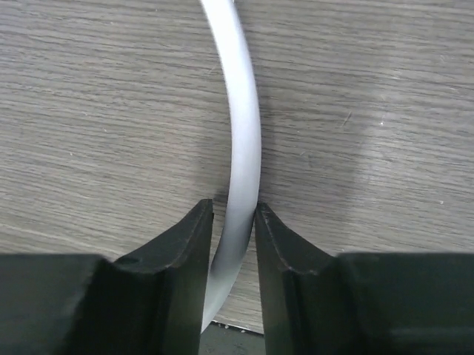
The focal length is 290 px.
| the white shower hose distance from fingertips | 10 cm. |
